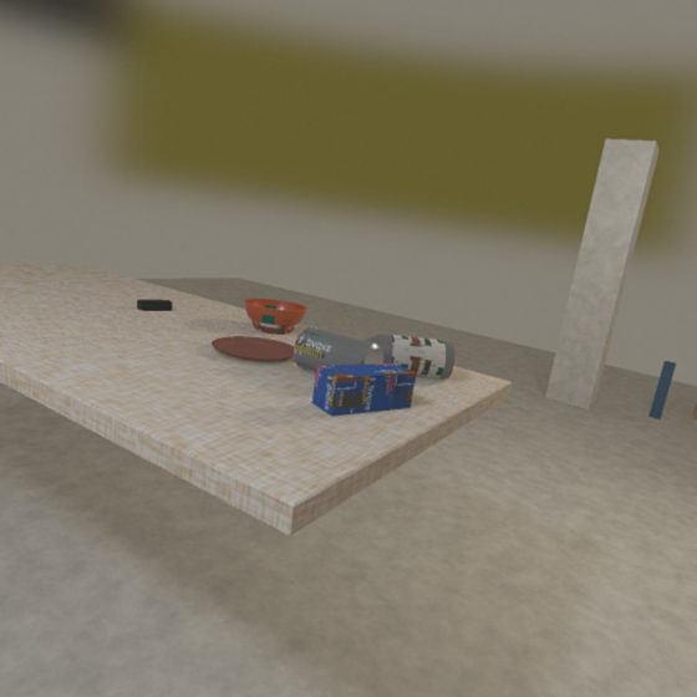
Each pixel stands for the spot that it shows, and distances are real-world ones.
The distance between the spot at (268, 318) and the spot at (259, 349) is 124 mm.
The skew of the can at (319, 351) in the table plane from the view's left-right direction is 33 deg.
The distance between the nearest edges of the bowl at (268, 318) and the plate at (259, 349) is 74 mm.
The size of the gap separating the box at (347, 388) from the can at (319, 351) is 23 mm.
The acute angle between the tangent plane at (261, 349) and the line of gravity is 88 deg.
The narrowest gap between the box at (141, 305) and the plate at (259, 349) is 257 mm.
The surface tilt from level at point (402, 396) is 90 deg.
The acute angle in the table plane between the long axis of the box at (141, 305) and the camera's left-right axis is 39 deg.
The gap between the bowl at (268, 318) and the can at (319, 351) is 179 mm.
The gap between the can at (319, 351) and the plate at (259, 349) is 23 mm.
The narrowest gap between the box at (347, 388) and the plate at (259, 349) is 160 mm.
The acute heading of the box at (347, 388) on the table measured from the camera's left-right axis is 35 deg.
